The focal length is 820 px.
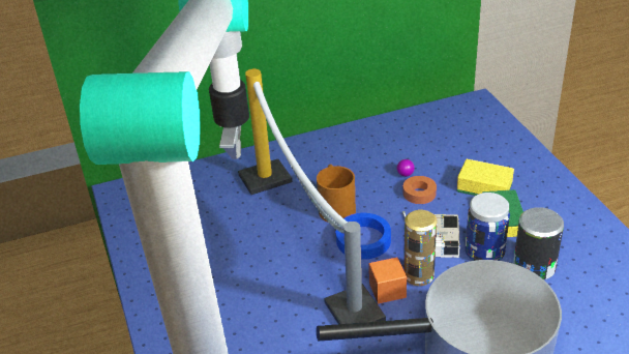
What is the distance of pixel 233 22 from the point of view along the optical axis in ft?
3.73

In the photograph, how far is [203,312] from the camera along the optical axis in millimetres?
873

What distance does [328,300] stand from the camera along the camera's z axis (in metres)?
1.37

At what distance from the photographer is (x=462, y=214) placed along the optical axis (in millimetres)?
1549

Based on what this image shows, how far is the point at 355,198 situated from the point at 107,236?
46.9 centimetres

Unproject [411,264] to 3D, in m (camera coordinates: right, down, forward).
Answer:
(0.163, 0.147, 1.379)

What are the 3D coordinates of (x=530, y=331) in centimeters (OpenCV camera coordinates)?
(34.7, 24.9, 130.8)

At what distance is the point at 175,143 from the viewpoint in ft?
2.29

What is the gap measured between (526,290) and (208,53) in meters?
0.66

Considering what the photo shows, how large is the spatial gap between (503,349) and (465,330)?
0.226 ft

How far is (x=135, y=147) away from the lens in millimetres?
701

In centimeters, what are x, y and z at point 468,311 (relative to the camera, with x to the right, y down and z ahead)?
(25.4, 22.2, 134.7)

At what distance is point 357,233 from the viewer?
1247 mm

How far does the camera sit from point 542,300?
1258 millimetres

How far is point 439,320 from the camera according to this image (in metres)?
1.32

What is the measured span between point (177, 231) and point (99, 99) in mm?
155

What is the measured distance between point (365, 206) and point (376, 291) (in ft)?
0.82
